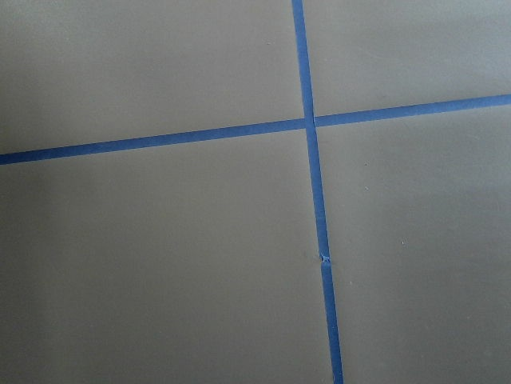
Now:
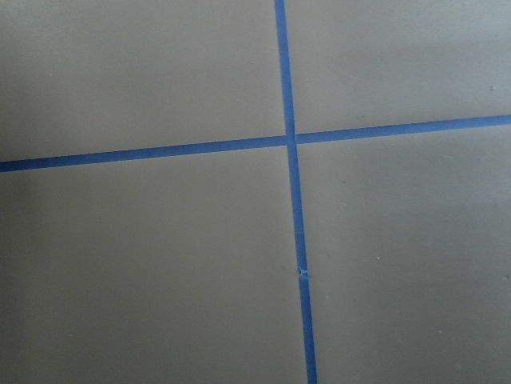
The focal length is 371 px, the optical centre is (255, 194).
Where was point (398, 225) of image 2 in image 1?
[423, 208]
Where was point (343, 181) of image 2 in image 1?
[365, 164]
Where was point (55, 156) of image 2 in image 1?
[69, 145]
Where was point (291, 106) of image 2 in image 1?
[309, 88]
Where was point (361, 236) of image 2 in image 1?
[384, 220]
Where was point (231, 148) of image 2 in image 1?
[249, 133]
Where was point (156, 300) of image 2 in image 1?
[175, 290]
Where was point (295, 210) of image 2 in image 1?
[315, 195]
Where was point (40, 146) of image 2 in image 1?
[53, 135]
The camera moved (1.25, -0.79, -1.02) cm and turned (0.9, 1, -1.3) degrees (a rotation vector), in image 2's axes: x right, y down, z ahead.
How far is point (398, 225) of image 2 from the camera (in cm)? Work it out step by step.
Same point in image 1: (423, 208)
Lens distortion: small
Corrected for the turn = (423, 208) rotated by (-0.9, -1, 1.3) degrees = (415, 217)
Disparity in x = 415 - 398 = 17 px
Pixels from centre = 415 - 255 = 160 px
Depth = (focal length * move right - pixels from centre * move ahead) / disparity = (371 * 1.25 - 160 * (-1.02)) / 17 = (463.75 - (-163.2)) / 17 = 626.95 / 17 = 36.9 cm
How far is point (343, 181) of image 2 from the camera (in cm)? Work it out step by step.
Same point in image 1: (365, 164)
Lens distortion: small
Corrected for the turn = (365, 164) rotated by (-0.9, -1, 1.3) degrees = (358, 172)
Disparity in x = 358 - 343 = 15 px
Pixels from centre = 358 - 255 = 103 px
Depth = (focal length * move right - pixels from centre * move ahead) / disparity = (371 * 1.25 - 103 * (-1.02)) / 15 = (463.75 - (-105.06)) / 15 = 568.81 / 15 = 37.9 cm
